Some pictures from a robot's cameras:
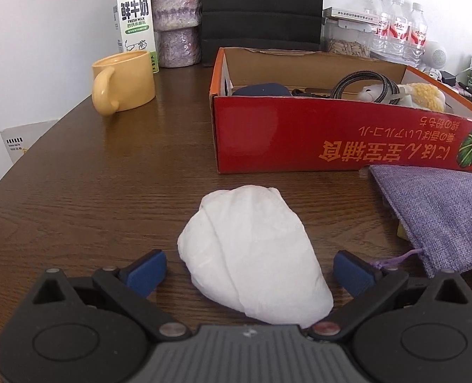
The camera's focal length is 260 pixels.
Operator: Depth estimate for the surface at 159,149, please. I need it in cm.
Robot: Looks like 26cm.
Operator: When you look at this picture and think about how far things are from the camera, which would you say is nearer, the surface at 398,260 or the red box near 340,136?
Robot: The surface at 398,260 is closer.
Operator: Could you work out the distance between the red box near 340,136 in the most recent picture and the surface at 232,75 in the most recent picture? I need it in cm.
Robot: Around 24cm, point to point.
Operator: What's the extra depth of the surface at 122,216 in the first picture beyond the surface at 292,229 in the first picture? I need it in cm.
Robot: Roughly 3cm.
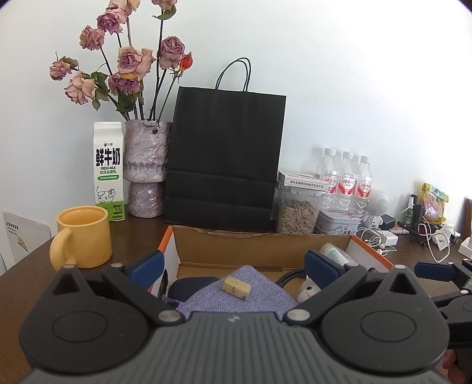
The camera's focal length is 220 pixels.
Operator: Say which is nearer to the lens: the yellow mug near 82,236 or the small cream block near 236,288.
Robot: That's the small cream block.
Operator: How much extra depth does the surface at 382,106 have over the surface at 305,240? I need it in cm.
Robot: Around 20cm deeper.
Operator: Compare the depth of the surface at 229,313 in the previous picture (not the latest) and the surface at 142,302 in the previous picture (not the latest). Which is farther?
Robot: the surface at 229,313 in the previous picture (not the latest)
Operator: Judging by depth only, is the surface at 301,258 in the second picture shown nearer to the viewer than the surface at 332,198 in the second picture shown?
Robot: yes
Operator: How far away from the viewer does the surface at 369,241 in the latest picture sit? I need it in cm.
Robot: The surface at 369,241 in the latest picture sits about 51cm away.
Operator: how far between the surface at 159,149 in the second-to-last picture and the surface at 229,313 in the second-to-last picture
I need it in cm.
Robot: They're about 19cm apart.
